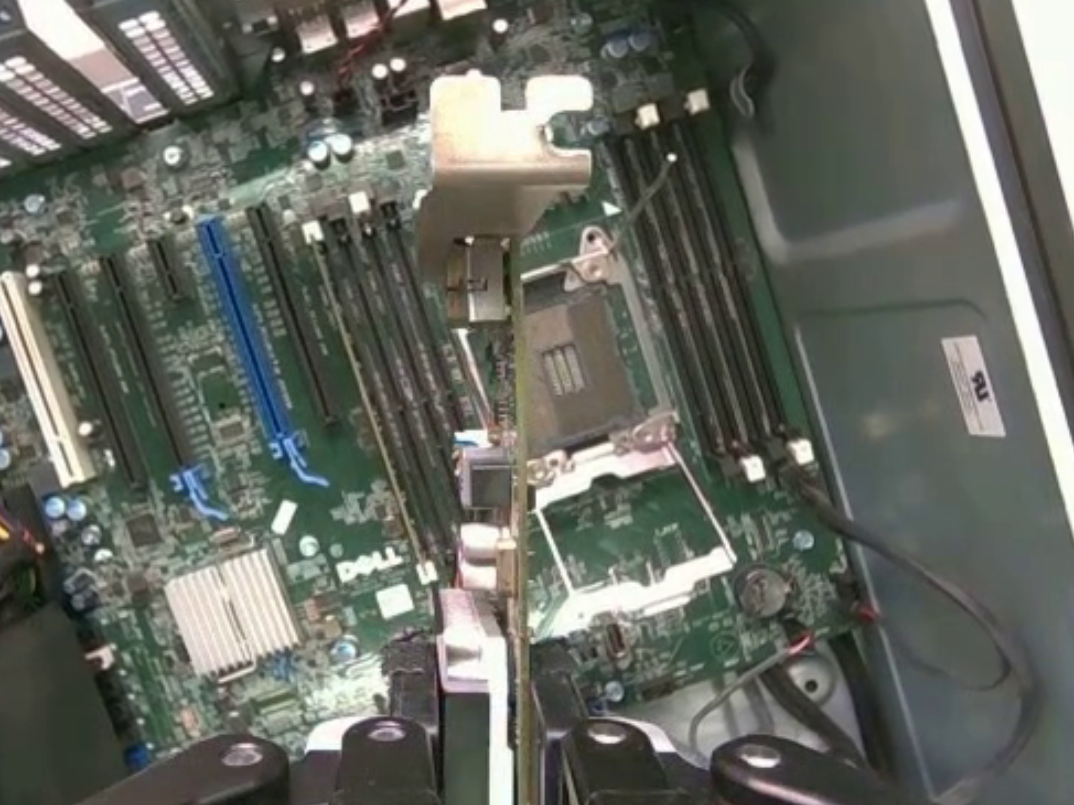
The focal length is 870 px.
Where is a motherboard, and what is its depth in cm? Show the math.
Pixel: (226, 384)
Edges: (45, 511), (754, 260)
Span in the image = √((754 - 45)² + (511 - 260)²) = 752 px
Real span ≈ 30.2 cm
Distance = focal length · real span / span in the image = 870 · 30.2 / 752 = 34.9 cm
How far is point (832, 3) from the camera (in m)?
0.254
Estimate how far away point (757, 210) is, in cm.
34.9
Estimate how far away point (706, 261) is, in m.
0.349
